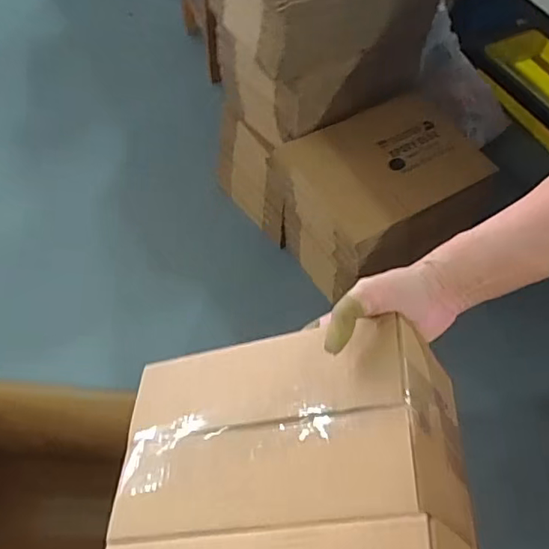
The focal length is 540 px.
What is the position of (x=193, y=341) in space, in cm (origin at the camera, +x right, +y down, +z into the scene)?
(-29.7, 24.2, 209.1)

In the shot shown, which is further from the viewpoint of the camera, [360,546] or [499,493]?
[499,493]

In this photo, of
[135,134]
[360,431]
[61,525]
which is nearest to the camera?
[360,431]

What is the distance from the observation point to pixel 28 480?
0.884 metres

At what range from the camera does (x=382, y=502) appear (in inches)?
14.72

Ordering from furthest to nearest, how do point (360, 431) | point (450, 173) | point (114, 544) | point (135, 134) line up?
point (135, 134) > point (450, 173) > point (114, 544) > point (360, 431)

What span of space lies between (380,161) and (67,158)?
1157 mm

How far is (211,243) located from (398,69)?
3.596 ft

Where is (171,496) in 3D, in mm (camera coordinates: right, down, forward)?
(-80, 174, 456)

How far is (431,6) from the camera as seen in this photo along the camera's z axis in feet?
3.478

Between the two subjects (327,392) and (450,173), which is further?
(450,173)

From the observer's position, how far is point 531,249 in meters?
0.417

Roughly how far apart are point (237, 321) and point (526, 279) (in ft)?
5.721

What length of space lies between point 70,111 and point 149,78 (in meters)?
0.296

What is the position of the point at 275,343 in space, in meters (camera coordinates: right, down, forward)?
(0.003, 0.058, 0.484)

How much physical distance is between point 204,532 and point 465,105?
4.735 feet

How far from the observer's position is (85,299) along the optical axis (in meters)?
1.939

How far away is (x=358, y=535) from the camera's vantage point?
0.371 metres

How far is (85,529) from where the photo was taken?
880mm

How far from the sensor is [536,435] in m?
1.240

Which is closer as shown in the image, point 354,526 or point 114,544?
point 354,526

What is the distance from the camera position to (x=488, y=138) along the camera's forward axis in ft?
5.163

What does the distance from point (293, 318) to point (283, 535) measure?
1766mm
